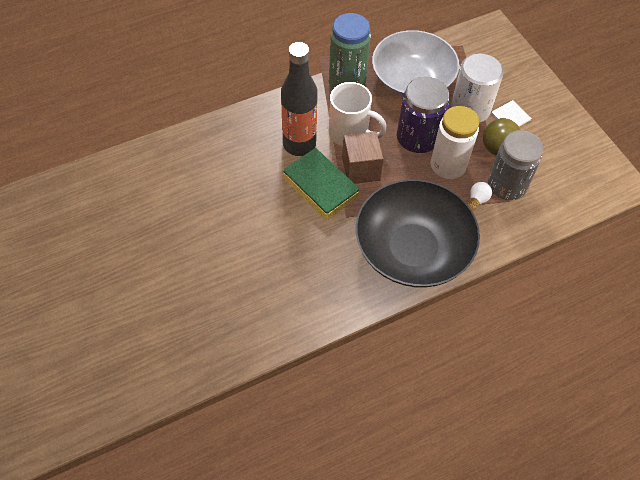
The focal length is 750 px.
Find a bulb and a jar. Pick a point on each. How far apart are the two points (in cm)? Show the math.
Bulb: pixel (479, 194), depth ≈ 125.5 cm
Jar: pixel (515, 165), depth ≈ 120.4 cm
Offset in the image plane ≈ 6.4 cm
Depth offset = 125.5 − 120.4 = 5.1 cm
Total distance = √(offset in the image plane² + depth offset²) = √(6.4² + 5.1²) = 8.2 cm
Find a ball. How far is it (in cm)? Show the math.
Location: (498, 133)
Edges: (486, 147), (509, 120)
Span in pixels = √((509 − 486)² + (147 − 120)²) = 35 px
Real span ≈ 6.0 cm
Distance from the camera = focal length × real span ÷ span in pixels = 750 × 6.0 ÷ 35 = 128.6 cm
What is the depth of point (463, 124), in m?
1.205
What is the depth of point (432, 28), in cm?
278.1
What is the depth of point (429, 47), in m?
1.432
